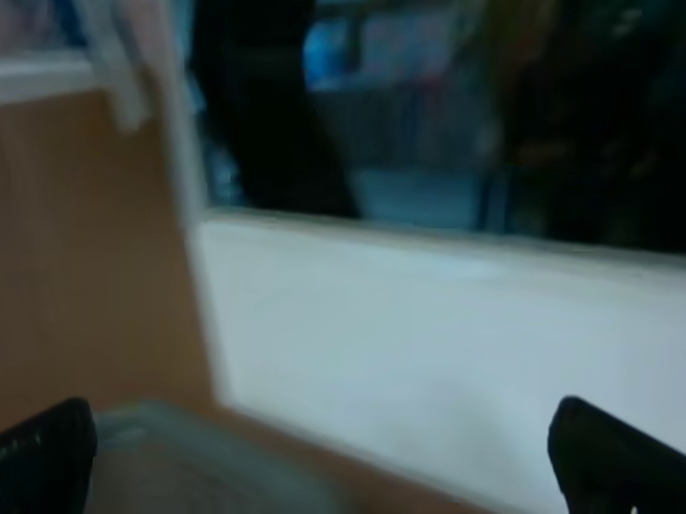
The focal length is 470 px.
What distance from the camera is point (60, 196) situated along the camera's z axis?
0.527 metres

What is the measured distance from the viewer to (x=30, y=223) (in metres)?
0.503

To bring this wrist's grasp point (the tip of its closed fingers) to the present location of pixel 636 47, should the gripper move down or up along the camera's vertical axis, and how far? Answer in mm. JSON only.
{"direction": "up", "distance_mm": 215}

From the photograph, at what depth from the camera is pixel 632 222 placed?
1.520 ft

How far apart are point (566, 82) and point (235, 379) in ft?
2.215

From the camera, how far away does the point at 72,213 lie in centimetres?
54.4

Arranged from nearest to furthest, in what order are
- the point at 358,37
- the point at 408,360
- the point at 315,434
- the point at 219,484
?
the point at 219,484 < the point at 358,37 < the point at 408,360 < the point at 315,434

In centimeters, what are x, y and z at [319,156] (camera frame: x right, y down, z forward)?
(-3.1, -12.9, 59.5)

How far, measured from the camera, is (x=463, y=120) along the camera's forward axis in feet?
1.628

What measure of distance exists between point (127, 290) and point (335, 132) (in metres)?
0.358

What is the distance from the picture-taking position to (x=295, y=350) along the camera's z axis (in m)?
0.728

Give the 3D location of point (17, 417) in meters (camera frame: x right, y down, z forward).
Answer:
(-0.383, 0.189, 0.525)

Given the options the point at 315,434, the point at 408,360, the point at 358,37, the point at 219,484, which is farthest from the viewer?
the point at 315,434

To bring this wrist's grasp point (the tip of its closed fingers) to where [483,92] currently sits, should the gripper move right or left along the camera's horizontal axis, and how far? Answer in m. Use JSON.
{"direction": "right", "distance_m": 0.147}

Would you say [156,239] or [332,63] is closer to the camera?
[332,63]

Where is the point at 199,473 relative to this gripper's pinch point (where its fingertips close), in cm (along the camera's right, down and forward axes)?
(-13.5, 17.7, 34.9)

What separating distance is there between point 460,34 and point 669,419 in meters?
0.447

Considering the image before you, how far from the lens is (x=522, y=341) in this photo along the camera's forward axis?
0.541 metres

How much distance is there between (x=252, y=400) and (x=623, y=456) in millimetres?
810

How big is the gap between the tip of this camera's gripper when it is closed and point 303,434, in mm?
744

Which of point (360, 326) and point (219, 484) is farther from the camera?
point (360, 326)

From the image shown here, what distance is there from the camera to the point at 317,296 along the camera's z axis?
66.5 centimetres

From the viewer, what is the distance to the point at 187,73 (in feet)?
2.104

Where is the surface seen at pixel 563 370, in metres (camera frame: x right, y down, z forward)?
(0.247, 0.127, 0.527)

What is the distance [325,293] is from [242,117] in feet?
0.881

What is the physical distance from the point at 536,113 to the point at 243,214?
41.8cm

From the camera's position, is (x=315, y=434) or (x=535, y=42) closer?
(x=535, y=42)
